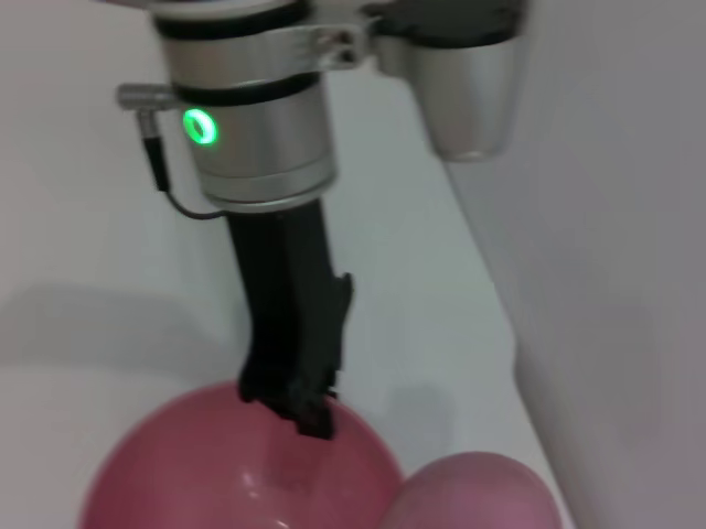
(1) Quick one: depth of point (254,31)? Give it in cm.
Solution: 22.7 cm or so.
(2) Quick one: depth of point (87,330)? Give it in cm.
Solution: 45.8 cm or so.
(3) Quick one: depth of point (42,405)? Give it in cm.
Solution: 41.4 cm or so.
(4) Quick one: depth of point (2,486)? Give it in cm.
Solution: 38.1 cm or so.
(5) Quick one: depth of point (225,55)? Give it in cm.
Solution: 23.1 cm or so.
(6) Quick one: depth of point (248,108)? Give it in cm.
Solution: 24.0 cm or so.
